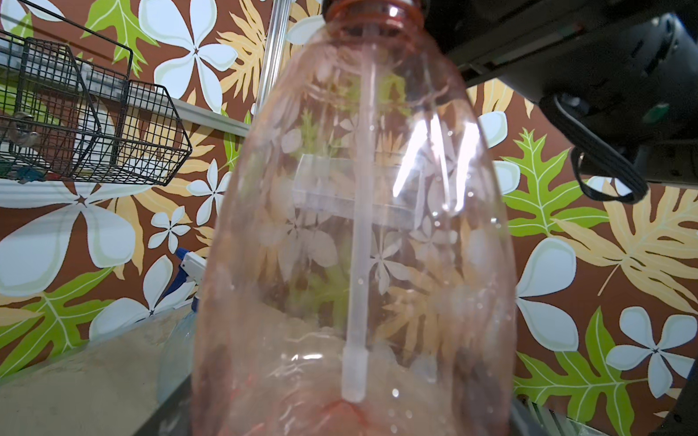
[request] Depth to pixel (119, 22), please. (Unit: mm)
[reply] 413mm
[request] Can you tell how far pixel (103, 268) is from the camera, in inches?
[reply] 19.7in
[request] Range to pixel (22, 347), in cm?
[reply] 42.5cm
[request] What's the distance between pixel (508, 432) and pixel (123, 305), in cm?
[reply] 67.6cm
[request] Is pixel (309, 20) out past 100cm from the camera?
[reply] Nope
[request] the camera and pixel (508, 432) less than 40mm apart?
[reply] Nope
